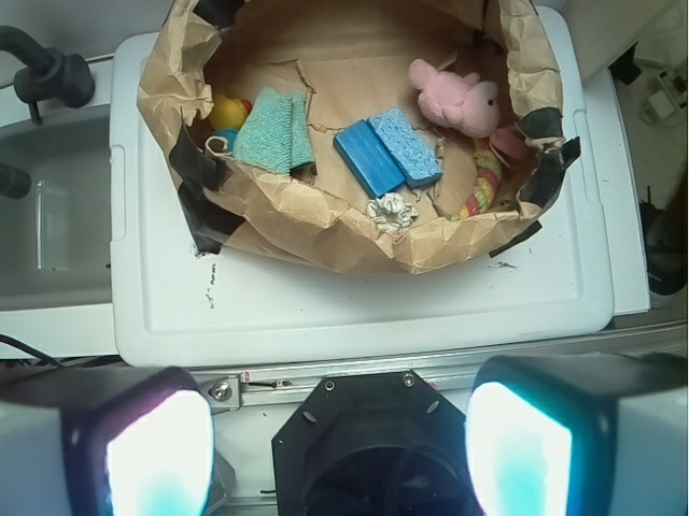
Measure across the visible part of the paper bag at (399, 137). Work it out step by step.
Actual size ≈ 22.8 cm
Edges: (155, 137), (562, 137)
Size in the image = 562 - 155 = 407 px
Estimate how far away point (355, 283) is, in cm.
29.2
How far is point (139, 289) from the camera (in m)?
0.295
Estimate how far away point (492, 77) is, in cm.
26.6
